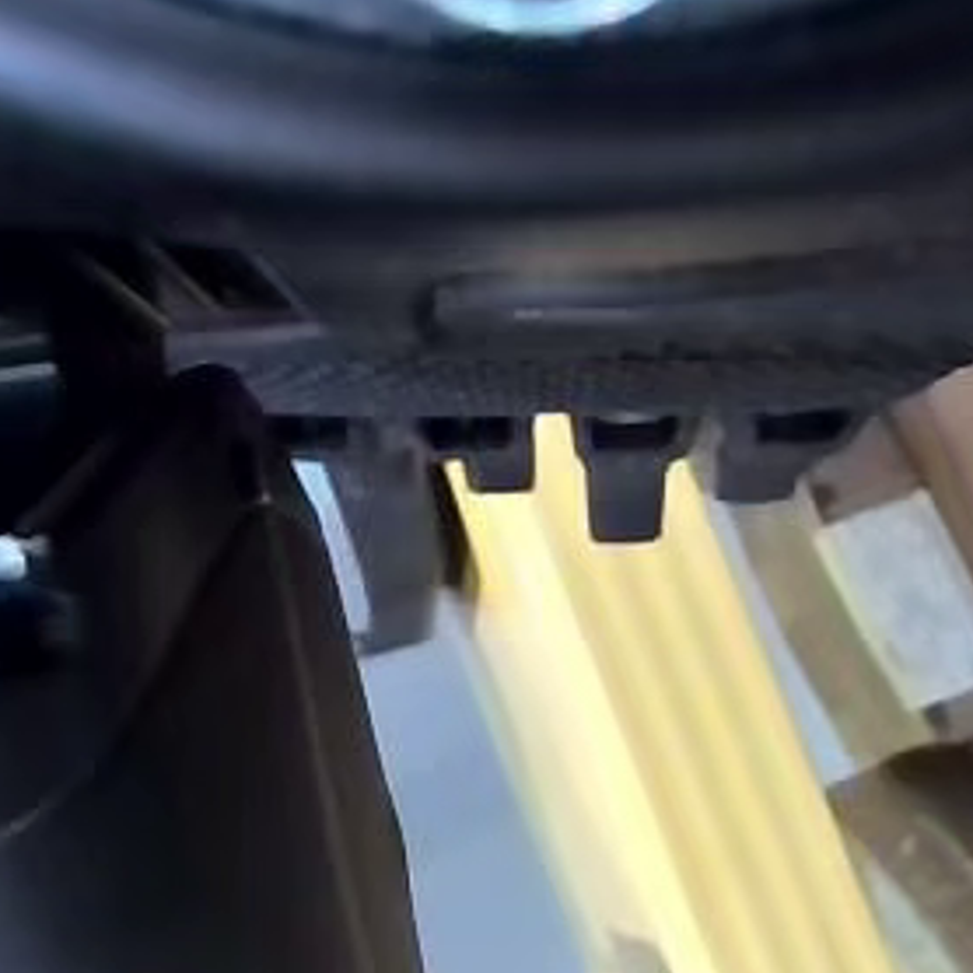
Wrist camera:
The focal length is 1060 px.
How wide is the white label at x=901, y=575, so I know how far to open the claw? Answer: approximately 5.3 cm
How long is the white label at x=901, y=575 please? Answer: approximately 9.0 cm
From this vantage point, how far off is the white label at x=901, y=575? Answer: approximately 46.6 cm
